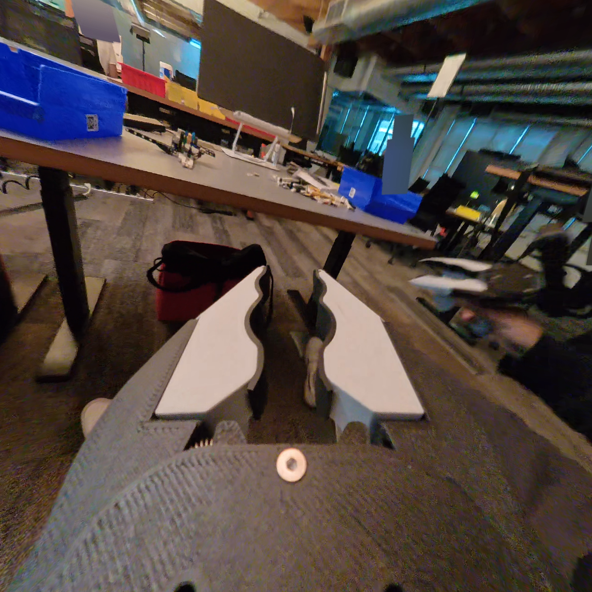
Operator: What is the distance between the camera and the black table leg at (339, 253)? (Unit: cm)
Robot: 118.5 cm.
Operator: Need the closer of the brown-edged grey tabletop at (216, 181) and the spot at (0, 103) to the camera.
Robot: The spot at (0, 103).
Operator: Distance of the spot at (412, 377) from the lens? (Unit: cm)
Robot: 7.3 cm.
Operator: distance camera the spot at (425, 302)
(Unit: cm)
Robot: 215.9 cm.
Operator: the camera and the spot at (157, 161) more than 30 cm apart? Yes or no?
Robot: Yes.
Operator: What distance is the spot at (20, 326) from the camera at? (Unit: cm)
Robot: 87.2 cm.
